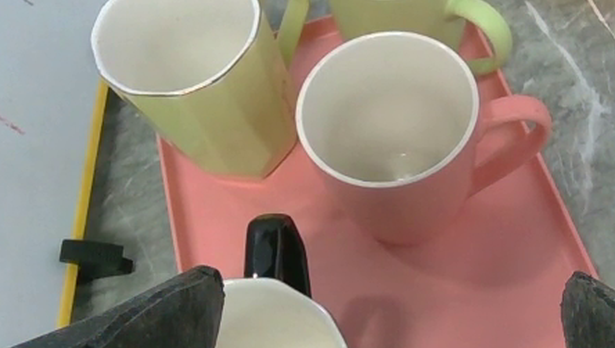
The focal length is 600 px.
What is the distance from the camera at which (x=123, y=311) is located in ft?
0.380

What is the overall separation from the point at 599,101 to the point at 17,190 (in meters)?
0.345

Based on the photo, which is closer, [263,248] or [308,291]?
[263,248]

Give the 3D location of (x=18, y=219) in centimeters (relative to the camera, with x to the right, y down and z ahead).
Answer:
(-15.3, 2.6, 35.3)

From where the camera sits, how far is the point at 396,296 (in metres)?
0.330

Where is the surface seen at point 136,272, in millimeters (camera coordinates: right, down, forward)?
(-101, 60, 379)

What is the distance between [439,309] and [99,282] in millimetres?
205

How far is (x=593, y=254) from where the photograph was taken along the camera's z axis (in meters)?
0.314

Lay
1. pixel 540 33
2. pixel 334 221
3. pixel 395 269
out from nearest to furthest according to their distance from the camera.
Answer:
pixel 395 269 < pixel 334 221 < pixel 540 33

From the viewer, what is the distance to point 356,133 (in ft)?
1.058

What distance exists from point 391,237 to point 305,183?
0.258ft

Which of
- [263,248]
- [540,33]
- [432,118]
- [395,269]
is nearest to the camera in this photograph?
[263,248]

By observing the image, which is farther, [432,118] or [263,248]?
[432,118]

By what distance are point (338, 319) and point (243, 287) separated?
0.115 m

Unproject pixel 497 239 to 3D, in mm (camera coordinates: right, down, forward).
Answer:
(109, 37, 328)

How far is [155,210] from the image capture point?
1.299ft

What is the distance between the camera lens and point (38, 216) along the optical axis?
1.184 feet

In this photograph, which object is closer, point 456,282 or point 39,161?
point 456,282

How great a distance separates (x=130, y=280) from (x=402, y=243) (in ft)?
0.544

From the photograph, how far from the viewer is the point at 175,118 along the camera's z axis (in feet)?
0.988

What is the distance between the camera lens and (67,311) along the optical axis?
0.351 metres

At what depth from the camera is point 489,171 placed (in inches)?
12.56

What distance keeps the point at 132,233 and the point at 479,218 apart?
0.702 feet
